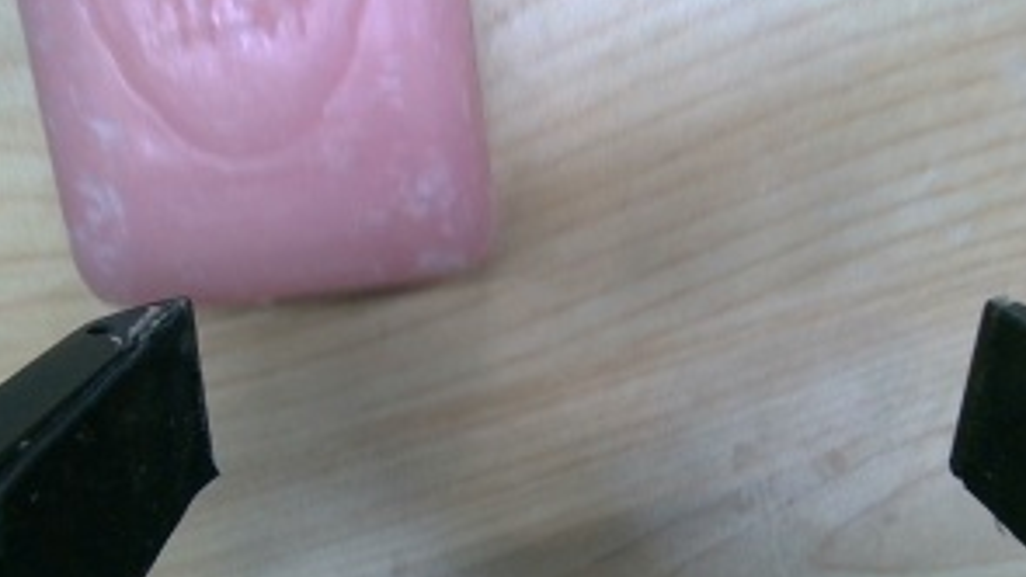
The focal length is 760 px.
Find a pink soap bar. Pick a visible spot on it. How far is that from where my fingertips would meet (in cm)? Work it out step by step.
Where the fingertips would meet: at (568, 326), depth ≈ 11.2 cm
Pink soap bar: at (252, 85), depth ≈ 8.5 cm
Ahead = object depth − fingertip depth = 8.5 − 11.2 = -2.7 cm
Right of the fingertips ≈ -3.8 cm
Down from the fingertips ≈ -2.8 cm
Total distance = √(ahead² + right² + down²) = √((-2.7)² + (-3.8)² + (-2.8)²) = 5.4 cm
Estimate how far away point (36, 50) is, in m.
0.085
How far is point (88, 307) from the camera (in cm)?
12.1
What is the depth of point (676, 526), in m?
0.130
